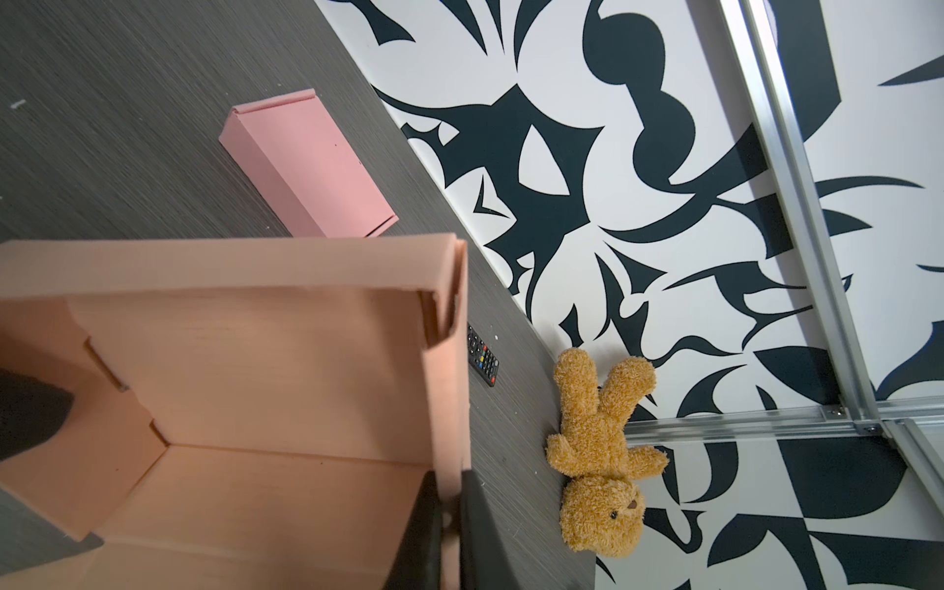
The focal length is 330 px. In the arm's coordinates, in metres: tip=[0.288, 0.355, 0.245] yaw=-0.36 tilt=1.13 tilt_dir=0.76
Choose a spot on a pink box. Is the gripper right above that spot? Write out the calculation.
Pink box: at (283, 140)
Going straight down, the gripper lands at: (230, 486)
Gap right in the picture ≈ -0.040 m (measured in the arm's xy plane; from this camera angle, the point appears right of the landing spot)
Gap up in the picture ≈ 0.277 m
Picture right, in the arm's axes = (cos(yaw), sin(yaw)) = (cos(-0.36), sin(-0.36)) = (0.936, -0.352)
Picture up, in the arm's axes = (-sin(yaw), cos(yaw)) = (0.352, 0.936)
Move = gap right · picture right + gap up · picture up = -0.040 · (0.936, -0.352) + 0.277 · (0.352, 0.936) = (0.060, 0.273) m
New position = tip + move = (0.288, 0.355) + (0.060, 0.273) = (0.348, 0.628) m
Length of the move = √(0.060² + 0.273²) = 0.280 m
Lined up (within 0.02 m)? 0.280 ≥ 0.02, so no
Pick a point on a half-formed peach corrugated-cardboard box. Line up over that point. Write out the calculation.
Half-formed peach corrugated-cardboard box: at (260, 367)
Going straight down, the gripper lands at: (230, 486)
Gap right in the picture ≈ -0.039 m (measured in the arm's xy plane; from this camera angle, the point appears right of the landing spot)
Gap up in the picture ≈ 0.039 m
Picture right, in the arm's axes = (cos(yaw), sin(yaw)) = (cos(-0.36), sin(-0.36)) = (0.936, -0.352)
Picture up, in the arm's axes = (-sin(yaw), cos(yaw)) = (0.352, 0.936)
Move = gap right · picture right + gap up · picture up = -0.039 · (0.936, -0.352) + 0.039 · (0.352, 0.936) = (-0.023, 0.050) m
New position = tip + move = (0.288, 0.355) + (-0.023, 0.050) = (0.265, 0.405) m
Length of the move = √((-0.023)² + 0.050²) = 0.055 m
Already lined up (within 0.02 m)? 0.055 ≥ 0.02, so no
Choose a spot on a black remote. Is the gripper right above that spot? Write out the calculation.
Black remote: at (483, 361)
Going straight down, the gripper lands at: (230, 486)
Gap right in the picture ≈ 0.292 m
Gap up in the picture ≈ 0.150 m
Picture right, in the arm's axes = (cos(yaw), sin(yaw)) = (cos(-0.36), sin(-0.36)) = (0.936, -0.352)
Picture up, in the arm's axes = (-sin(yaw), cos(yaw)) = (0.352, 0.936)
Move = gap right · picture right + gap up · picture up = 0.292 · (0.936, -0.352) + 0.150 · (0.352, 0.936) = (0.326, 0.038) m
New position = tip + move = (0.288, 0.355) + (0.326, 0.038) = (0.614, 0.393) m
Length of the move = √(0.326² + 0.038²) = 0.328 m
Lined up (within 0.02 m)? 0.328 ≥ 0.02, so no
